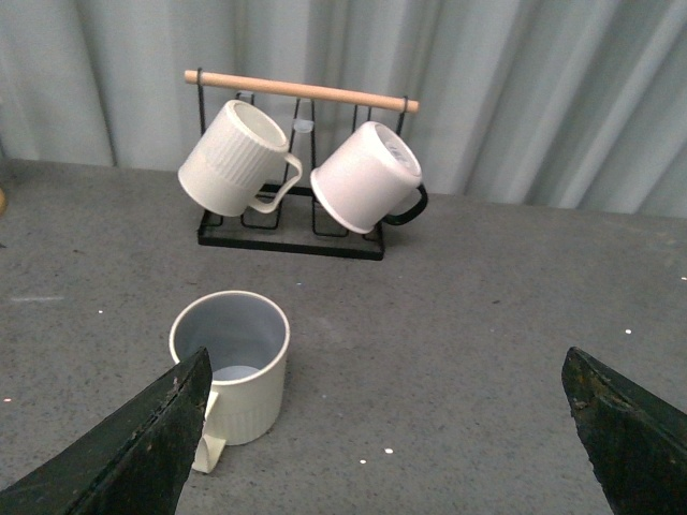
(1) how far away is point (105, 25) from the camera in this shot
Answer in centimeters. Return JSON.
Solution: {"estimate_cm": 49.8}
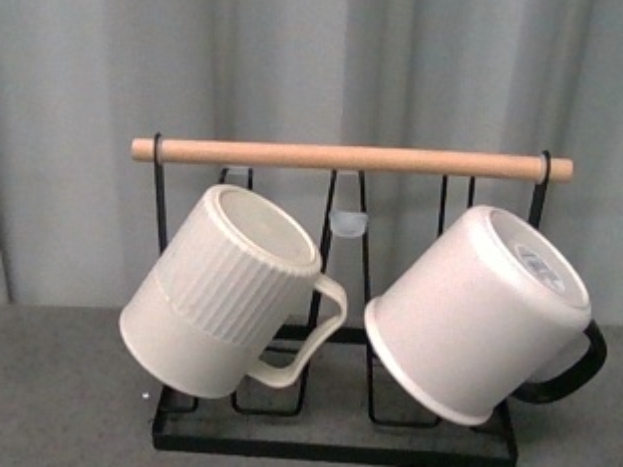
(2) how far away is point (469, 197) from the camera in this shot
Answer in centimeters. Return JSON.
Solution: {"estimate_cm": 50.0}
